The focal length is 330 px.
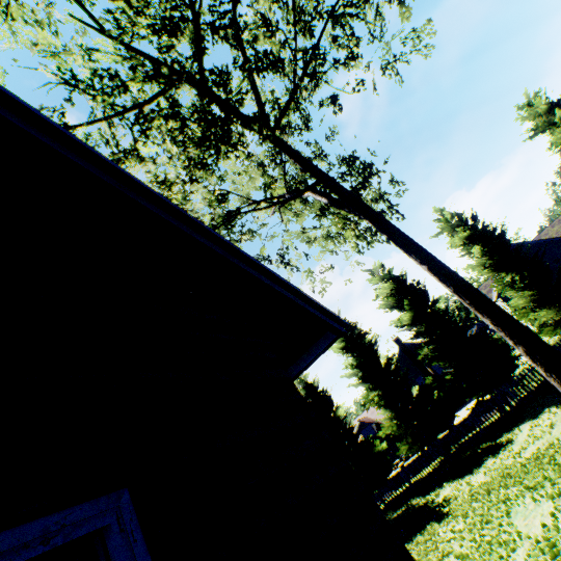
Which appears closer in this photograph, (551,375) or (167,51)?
(551,375)

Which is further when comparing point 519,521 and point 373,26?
point 373,26

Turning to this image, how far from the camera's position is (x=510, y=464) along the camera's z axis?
10359 mm

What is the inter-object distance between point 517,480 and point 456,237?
56.3 feet

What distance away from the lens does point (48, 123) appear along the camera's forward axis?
7.20 feet

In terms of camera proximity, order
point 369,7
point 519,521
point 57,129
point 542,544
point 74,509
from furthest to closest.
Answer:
point 369,7 > point 519,521 > point 542,544 > point 57,129 > point 74,509

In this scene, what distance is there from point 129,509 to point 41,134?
7.24ft

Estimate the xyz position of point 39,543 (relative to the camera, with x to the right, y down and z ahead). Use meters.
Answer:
(-0.77, 0.85, 1.11)

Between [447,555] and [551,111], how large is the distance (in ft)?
92.3

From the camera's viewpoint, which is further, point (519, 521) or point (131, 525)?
point (519, 521)

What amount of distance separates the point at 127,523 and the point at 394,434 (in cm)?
2280

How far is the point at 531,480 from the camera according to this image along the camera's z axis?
8.40 m

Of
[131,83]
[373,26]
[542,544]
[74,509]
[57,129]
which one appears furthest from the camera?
[373,26]

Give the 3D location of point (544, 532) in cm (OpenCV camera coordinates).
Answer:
(508, 483, 611)

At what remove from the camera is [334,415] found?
78.9 feet

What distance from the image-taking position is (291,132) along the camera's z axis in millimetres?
15262

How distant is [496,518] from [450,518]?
302 centimetres

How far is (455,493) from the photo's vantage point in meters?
12.5

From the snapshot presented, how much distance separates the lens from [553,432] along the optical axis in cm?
1051

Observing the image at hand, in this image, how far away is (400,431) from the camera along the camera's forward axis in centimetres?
2061

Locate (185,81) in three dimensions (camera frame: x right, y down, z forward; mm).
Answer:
(-3131, -6654, 11310)

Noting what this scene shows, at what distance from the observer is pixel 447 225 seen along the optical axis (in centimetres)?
2355

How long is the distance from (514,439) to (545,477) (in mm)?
5779
